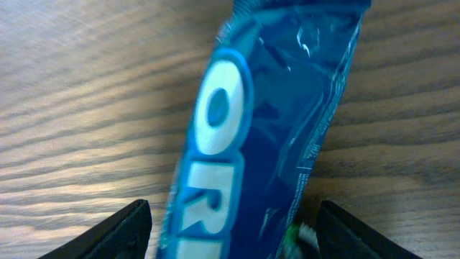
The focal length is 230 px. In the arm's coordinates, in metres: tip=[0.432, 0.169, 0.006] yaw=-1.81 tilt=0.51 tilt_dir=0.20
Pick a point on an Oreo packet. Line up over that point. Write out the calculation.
Oreo packet: at (272, 89)
Where the gripper would land: (229, 212)
Gap right in the image ≈ 0.018 m
Gap up in the image ≈ 0.045 m
Image right, in the arm's axes = (cos(yaw), sin(yaw)) = (cos(-1.81), sin(-1.81)) = (-0.237, -0.972)
Image up, in the arm's axes = (-sin(yaw), cos(yaw)) = (0.972, -0.237)
Move = gap right * image right + gap up * image up = 0.018 * (-0.237, -0.972) + 0.045 * (0.972, -0.237) = (0.039, -0.028) m
New position = tip + move = (0.432, 0.169) + (0.039, -0.028) = (0.471, 0.141) m
Distance to move = sqrt(0.039^2 + (-0.028)^2) = 0.048 m
Lined up before the move (within 0.02 m)? 0.048 >= 0.02, so no
